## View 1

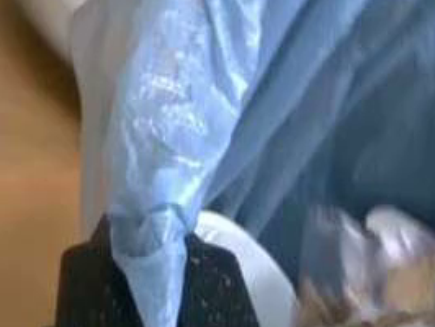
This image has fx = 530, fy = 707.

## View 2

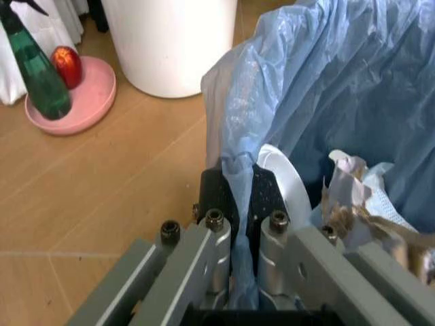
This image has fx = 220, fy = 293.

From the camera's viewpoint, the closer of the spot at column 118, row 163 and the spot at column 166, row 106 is the spot at column 118, row 163.
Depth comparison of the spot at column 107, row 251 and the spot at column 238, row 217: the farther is the spot at column 107, row 251.
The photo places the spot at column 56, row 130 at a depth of 50.3 cm.
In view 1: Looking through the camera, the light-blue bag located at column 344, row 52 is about 19.7 cm away.
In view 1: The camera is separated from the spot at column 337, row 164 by 23.0 cm.
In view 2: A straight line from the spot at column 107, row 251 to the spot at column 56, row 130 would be 26.2 cm long.
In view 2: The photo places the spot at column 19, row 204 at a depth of 44.2 cm.
